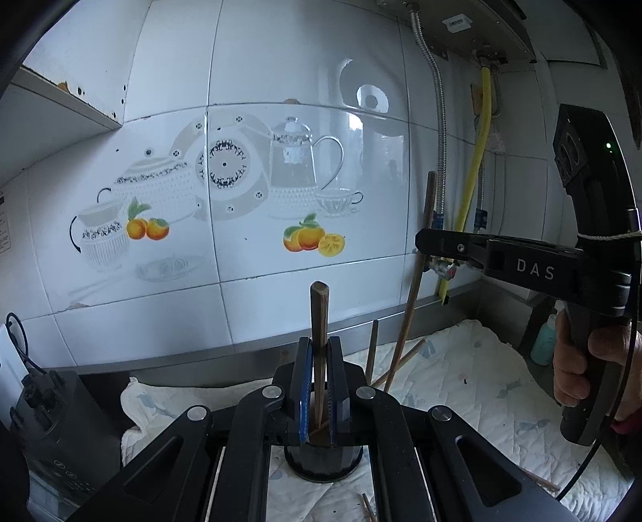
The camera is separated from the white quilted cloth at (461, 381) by 0.41 m.
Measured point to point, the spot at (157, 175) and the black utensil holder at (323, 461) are 0.41 m apart.
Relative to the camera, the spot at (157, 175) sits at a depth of 0.25 m.
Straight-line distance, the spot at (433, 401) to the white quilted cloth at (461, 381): 0.08 m.
